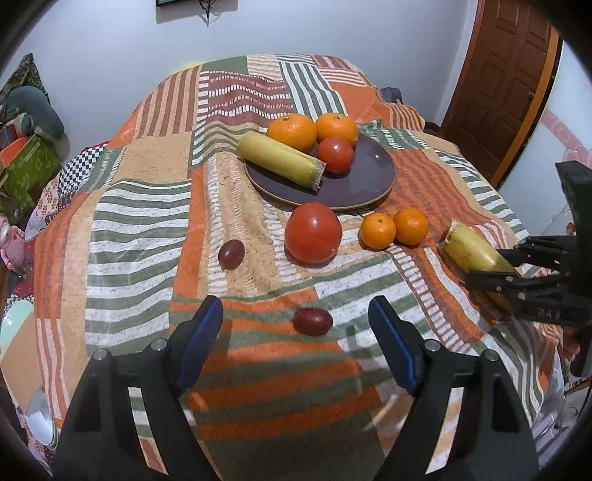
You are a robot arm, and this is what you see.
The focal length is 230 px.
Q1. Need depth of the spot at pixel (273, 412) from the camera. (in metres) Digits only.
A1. 0.101

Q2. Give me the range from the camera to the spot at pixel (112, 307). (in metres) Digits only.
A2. 0.159

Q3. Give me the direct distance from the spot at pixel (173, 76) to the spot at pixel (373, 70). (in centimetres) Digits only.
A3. 141.4

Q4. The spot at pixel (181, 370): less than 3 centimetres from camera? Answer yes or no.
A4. No

